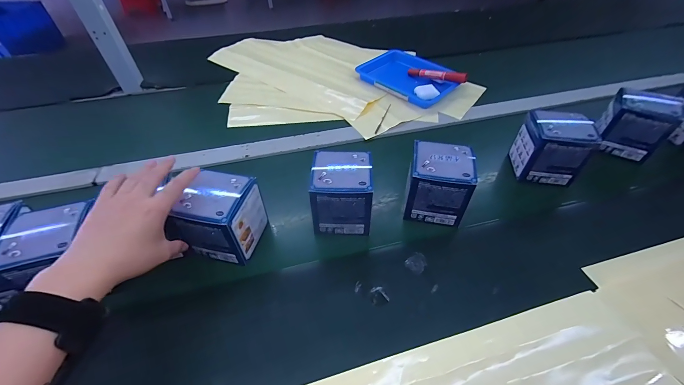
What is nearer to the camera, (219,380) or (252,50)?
(219,380)

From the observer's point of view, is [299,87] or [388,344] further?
[299,87]

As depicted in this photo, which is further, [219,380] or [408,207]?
[408,207]

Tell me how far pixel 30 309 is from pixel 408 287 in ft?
1.115

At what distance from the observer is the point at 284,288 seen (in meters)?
0.401

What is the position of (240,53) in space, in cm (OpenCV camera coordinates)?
(-27.9, -38.3, 81.4)

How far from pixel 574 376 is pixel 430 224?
22.2 centimetres

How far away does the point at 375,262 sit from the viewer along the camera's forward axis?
0.408 metres

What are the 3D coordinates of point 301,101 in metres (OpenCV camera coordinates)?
(-0.090, -0.200, 0.654)

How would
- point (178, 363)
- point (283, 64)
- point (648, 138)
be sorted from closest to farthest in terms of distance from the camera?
point (178, 363) < point (648, 138) < point (283, 64)

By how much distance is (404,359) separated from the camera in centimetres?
31.3

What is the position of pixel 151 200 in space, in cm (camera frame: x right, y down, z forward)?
(-18.8, 0.8, 29.1)

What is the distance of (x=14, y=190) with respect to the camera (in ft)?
1.406

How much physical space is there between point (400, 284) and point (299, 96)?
475mm

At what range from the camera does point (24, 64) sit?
996mm

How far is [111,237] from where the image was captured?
0.258 m

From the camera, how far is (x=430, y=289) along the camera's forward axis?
1.193ft

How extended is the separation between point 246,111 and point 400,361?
0.549m

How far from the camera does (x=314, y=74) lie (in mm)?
732

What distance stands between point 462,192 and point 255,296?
0.305 m

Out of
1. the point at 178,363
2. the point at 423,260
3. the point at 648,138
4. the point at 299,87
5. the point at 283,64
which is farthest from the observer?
the point at 283,64

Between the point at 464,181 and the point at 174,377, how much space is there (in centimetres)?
39.5

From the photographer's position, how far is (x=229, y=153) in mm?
550
